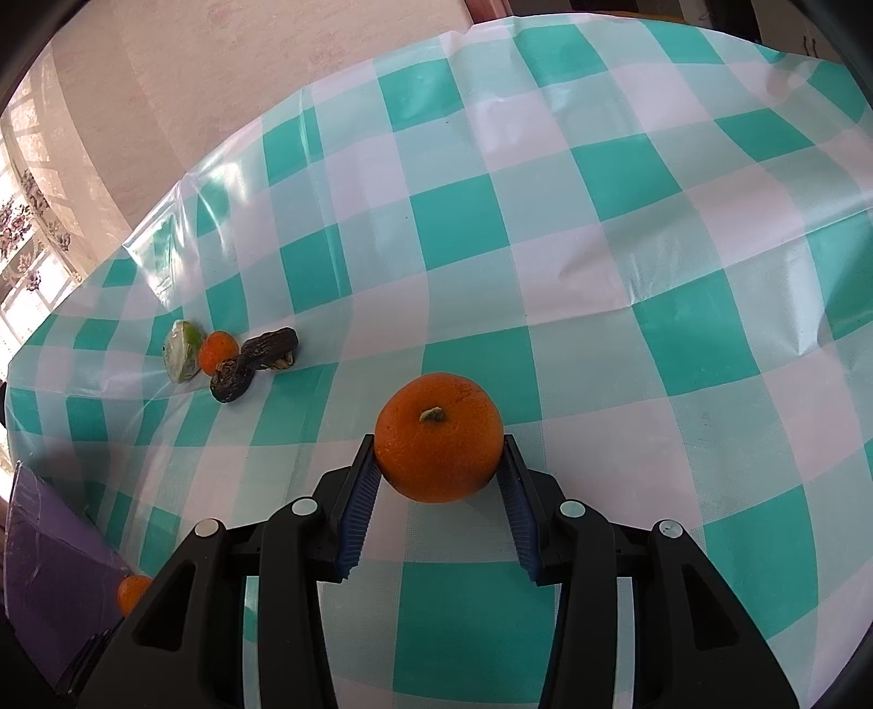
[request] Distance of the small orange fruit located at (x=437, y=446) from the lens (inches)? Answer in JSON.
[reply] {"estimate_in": 3.8}
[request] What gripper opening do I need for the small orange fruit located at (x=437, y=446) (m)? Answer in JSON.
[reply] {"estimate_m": 0.042}
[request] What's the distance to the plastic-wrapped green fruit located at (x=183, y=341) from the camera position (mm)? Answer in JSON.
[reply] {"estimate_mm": 250}
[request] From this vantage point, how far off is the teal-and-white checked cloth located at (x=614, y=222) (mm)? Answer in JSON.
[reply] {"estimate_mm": 162}
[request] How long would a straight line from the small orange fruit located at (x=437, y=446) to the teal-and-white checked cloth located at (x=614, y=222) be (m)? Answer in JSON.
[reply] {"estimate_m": 0.159}
